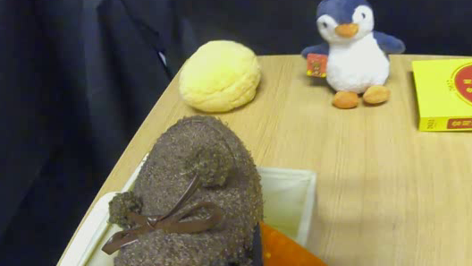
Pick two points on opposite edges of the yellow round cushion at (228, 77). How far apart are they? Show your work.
Actual size ≈ 16.7 cm
Opposite edges: (176, 77), (261, 77)
Apparent size = 261 - 176 = 85 px
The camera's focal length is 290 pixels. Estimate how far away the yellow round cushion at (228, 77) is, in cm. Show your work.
Distance from the camera = focal length * actual size / apparent size = 290 * 16.7 / 85 = 57.0 cm
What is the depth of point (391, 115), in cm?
48.1
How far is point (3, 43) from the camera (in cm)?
56.7
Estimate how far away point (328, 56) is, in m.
0.522
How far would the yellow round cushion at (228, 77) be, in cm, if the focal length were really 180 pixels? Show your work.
Distance from the camera = focal length * actual size / apparent size = 180 * 16.7 / 85 = 35.4 cm
